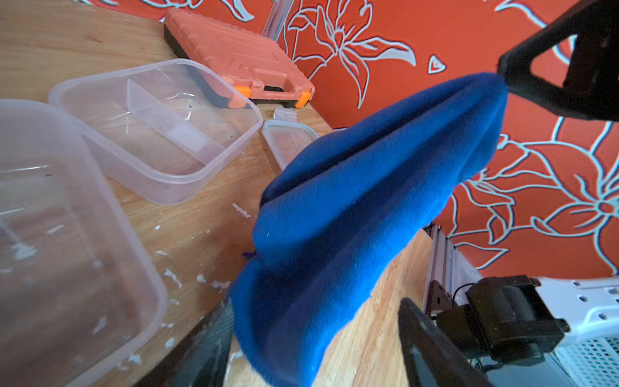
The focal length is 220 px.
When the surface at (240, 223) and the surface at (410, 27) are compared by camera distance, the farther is the surface at (410, 27).
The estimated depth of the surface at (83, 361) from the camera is 14.8 cm.
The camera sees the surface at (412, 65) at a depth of 52.0 cm.
